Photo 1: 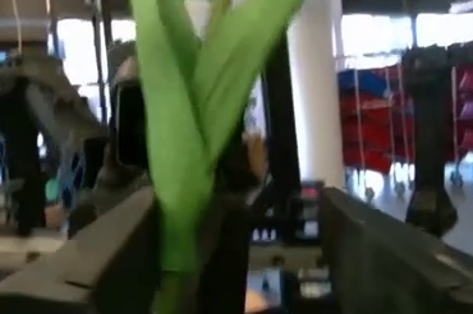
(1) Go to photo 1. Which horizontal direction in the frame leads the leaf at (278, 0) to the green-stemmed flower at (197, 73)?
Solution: left
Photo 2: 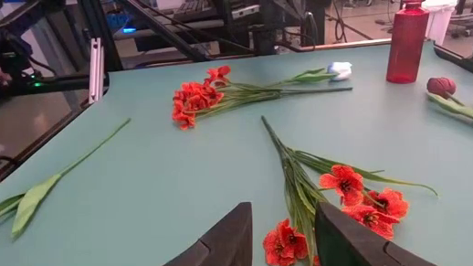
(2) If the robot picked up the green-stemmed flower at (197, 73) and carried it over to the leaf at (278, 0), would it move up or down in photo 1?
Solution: up
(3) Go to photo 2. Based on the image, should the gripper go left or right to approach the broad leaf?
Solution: left
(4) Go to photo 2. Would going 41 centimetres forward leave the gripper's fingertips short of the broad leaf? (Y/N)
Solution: N
